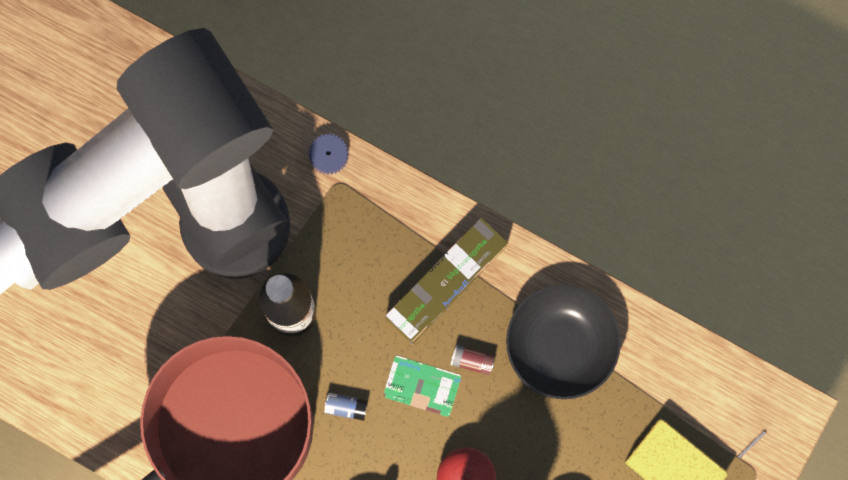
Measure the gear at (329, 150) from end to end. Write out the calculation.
Physical size ~ 5.0 cm
Edges: (329, 135), (329, 174)
Size in pixels = 174 - 135 = 39 px
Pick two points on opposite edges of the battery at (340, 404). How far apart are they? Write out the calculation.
Physical size ~ 5.1 cm
Edges: (325, 402), (366, 410)
Size in pixels = sqrt((366 - 325)**2 + (410 - 402)**2) = 42 px
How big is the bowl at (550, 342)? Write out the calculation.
Physical size ~ 14.0 cm
Edges: (506, 342), (620, 342)
Size in pixels = 620 - 506 = 114 px
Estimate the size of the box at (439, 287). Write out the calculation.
Physical size ~ 17.2 cm
Edges: (398, 330), (495, 230)
Size in pixels = sqrt((495 - 398)**2 + (330 - 230)**2) = 139 px
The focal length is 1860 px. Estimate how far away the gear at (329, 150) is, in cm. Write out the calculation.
Distance from the camera = focal length * physical size / size in pixels = 1860 * 5.0 / 39 = 238.5 cm
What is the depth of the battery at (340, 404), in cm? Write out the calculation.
Distance from the camera = focal length * physical size / size in pixels = 1860 * 5.1 / 42 = 225.9 cm
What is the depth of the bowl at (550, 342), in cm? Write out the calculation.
Distance from the camera = focal length * physical size / size in pixels = 1860 * 14.0 / 114 = 228.4 cm
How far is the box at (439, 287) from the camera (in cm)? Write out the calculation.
Distance from the camera = focal length * physical size / size in pixels = 1860 * 17.2 / 139 = 230.2 cm
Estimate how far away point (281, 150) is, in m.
2.355
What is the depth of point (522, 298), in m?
2.328
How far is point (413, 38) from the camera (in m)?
3.139
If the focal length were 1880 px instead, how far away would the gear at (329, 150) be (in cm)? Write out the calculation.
Distance from the camera = focal length * physical size / size in pixels = 1880 * 5.0 / 39 = 241.0 cm
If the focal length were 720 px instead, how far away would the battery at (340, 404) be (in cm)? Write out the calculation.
Distance from the camera = focal length * physical size / size in pixels = 720 * 5.1 / 42 = 87.4 cm
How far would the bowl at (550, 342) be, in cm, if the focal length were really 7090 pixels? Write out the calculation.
Distance from the camera = focal length * physical size / size in pixels = 7090 * 14.0 / 114 = 870.7 cm
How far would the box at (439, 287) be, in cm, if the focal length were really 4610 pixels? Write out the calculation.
Distance from the camera = focal length * physical size / size in pixels = 4610 * 17.2 / 139 = 570.4 cm
